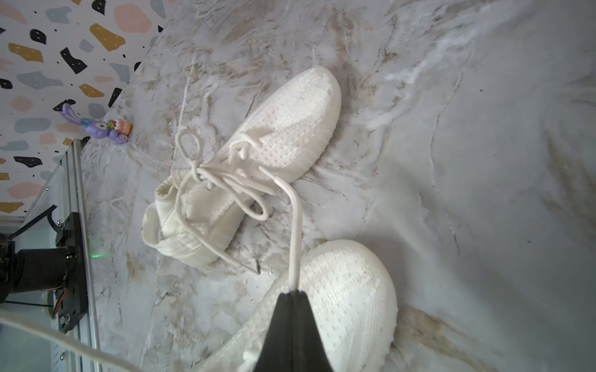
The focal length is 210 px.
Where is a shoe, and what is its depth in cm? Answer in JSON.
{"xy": [205, 195], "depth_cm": 18.4}
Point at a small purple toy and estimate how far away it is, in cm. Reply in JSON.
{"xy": [112, 129], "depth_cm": 38.1}
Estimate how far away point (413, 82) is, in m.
0.182
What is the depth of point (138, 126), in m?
0.392
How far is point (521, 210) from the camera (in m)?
0.135
